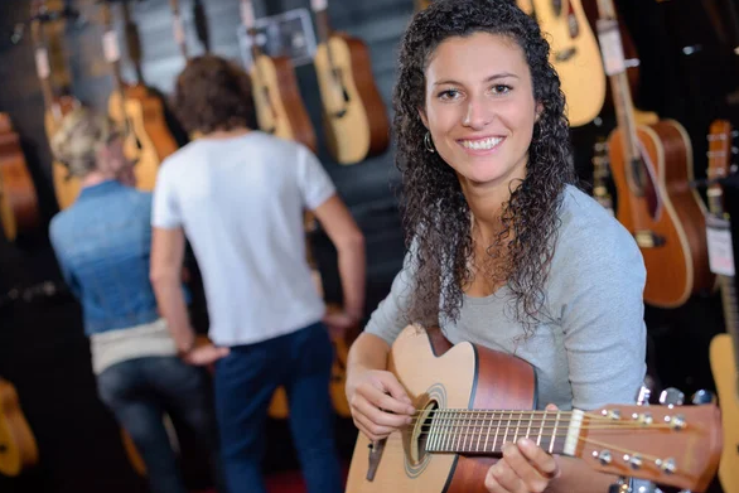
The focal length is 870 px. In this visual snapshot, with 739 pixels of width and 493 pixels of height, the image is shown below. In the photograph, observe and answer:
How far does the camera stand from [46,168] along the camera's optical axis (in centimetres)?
457

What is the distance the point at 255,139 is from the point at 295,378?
2.71ft

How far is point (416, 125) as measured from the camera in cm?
161

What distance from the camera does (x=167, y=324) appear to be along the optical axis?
125 inches

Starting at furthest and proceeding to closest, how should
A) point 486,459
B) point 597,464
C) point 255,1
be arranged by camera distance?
point 255,1, point 486,459, point 597,464

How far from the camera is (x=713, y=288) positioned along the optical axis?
2.86 m

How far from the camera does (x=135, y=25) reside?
443 centimetres

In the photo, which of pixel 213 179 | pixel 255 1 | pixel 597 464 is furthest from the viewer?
pixel 255 1

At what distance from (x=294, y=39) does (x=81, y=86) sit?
1196 mm

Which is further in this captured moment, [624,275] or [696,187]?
[696,187]

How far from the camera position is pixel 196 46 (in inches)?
172

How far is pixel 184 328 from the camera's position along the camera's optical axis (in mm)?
3150

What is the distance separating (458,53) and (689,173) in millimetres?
1683

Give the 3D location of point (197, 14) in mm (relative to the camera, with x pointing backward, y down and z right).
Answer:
(-4339, -1161, -862)

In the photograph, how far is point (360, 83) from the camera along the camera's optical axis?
3885 millimetres

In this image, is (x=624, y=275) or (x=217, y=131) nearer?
(x=624, y=275)

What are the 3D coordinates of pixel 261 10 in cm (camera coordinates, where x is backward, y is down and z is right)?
(-427, -116, -53)

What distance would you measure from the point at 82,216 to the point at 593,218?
2266mm

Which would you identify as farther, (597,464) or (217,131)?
(217,131)

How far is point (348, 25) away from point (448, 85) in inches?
112

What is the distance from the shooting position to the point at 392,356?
1.89 m

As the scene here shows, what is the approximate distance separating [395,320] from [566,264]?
58 centimetres

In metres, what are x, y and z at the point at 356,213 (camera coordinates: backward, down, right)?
(-4.28, -0.16, -0.07)
